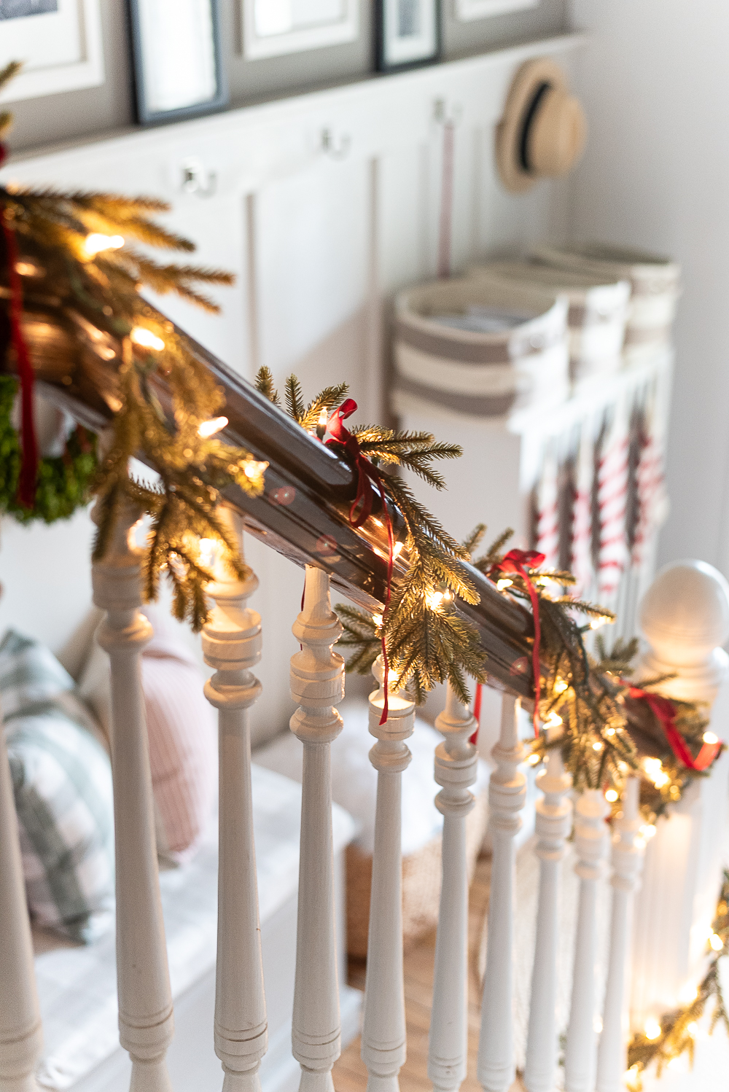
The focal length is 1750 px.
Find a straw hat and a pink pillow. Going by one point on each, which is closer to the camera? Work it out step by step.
Straw hat: at (539, 127), depth ~ 352.4 cm
Pink pillow: at (168, 732), depth ~ 265.0 cm
Compare the depths: 265.0 < 352.4
Answer: pink pillow
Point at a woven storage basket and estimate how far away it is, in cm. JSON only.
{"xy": [481, 354], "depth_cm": 311.8}
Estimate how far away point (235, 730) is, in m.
1.597
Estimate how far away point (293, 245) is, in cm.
309.5
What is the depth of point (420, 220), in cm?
339.5
